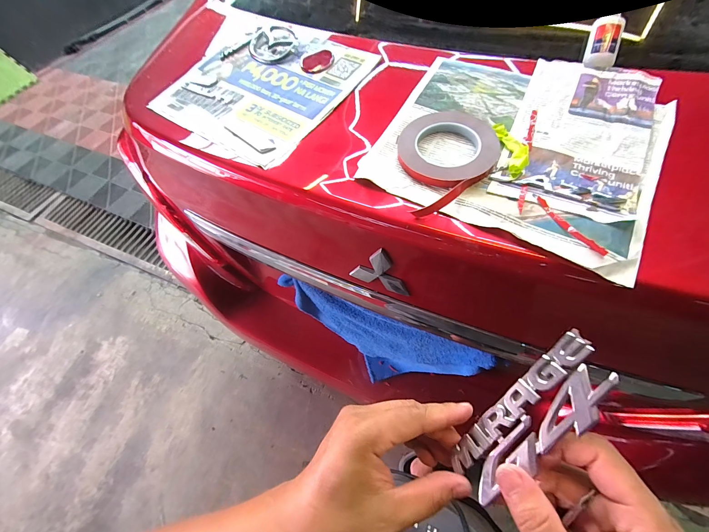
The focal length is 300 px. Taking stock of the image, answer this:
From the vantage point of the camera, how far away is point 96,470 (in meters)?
1.281

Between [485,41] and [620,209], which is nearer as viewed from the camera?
[620,209]

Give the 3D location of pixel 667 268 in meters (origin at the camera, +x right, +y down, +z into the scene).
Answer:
(1.405, 0.013, 1.341)

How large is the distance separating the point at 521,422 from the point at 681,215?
1719mm

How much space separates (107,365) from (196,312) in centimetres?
47.4

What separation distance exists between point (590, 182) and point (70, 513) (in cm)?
199.7

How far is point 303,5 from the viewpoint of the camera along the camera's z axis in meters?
0.604

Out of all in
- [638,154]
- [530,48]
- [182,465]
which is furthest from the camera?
[182,465]

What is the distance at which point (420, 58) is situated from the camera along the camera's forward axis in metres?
0.484

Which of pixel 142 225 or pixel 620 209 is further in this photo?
pixel 142 225

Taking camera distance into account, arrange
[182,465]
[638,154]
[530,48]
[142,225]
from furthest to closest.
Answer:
[142,225], [182,465], [530,48], [638,154]

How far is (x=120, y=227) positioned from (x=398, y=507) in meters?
2.481

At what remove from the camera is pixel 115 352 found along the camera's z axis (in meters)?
1.529

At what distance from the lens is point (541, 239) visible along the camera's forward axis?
1.025 feet

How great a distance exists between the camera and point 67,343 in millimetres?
1669

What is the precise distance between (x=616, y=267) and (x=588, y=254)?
0.027m

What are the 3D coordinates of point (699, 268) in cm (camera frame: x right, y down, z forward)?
(140.5, 1.2, 121.6)

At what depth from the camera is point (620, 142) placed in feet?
1.221

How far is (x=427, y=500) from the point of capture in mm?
206

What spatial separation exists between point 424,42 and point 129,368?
1.792 m

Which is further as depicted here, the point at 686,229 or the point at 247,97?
the point at 686,229

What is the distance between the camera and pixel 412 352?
60.5 centimetres

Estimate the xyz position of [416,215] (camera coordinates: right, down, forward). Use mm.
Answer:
(71, -58, 342)
